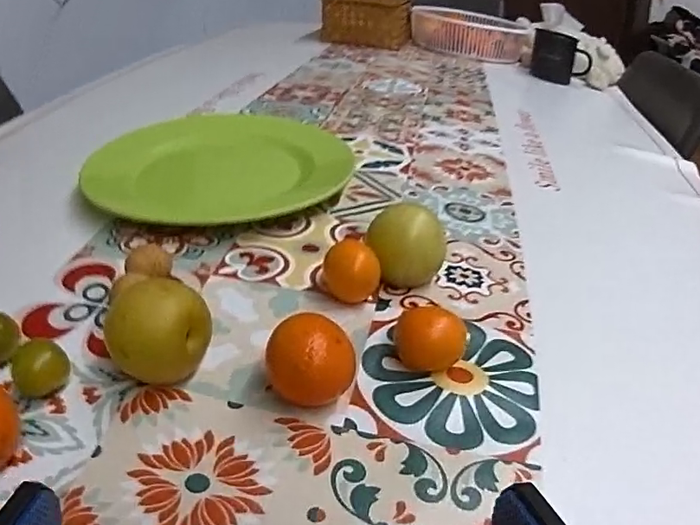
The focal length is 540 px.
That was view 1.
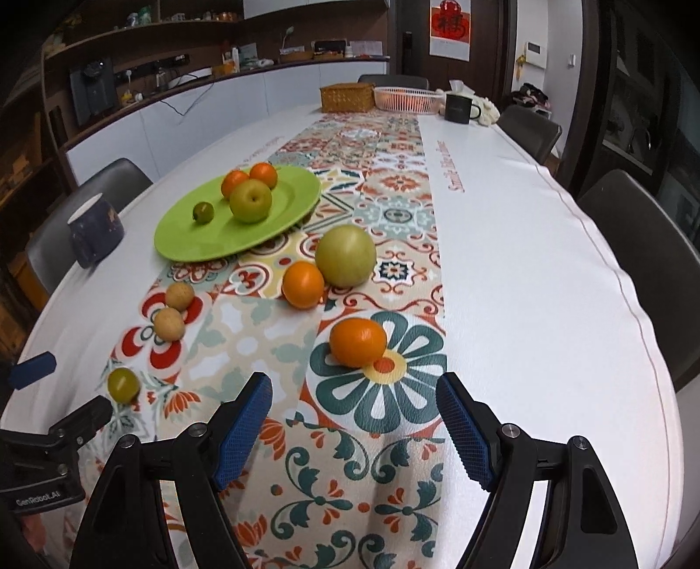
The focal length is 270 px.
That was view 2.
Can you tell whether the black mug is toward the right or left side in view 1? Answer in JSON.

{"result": "right"}

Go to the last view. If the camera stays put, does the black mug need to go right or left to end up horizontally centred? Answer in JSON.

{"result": "left"}

